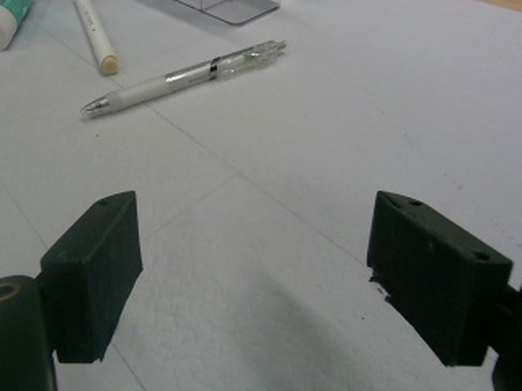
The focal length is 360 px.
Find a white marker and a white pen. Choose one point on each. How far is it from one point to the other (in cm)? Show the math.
White marker: at (105, 52), depth ≈ 24.1 cm
White pen: at (253, 57), depth ≈ 24.3 cm
Gap across the image ≈ 10.1 cm
Depth gap = 24.3 - 24.1 = 0.2 cm
Straight-line distance = sqrt(gap across the image^2 + depth gap^2) = sqrt(10.1^2 + 0.2^2) = 10.1 cm
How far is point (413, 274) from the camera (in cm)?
8.1
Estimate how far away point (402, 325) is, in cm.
13.1
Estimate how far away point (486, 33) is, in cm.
27.3
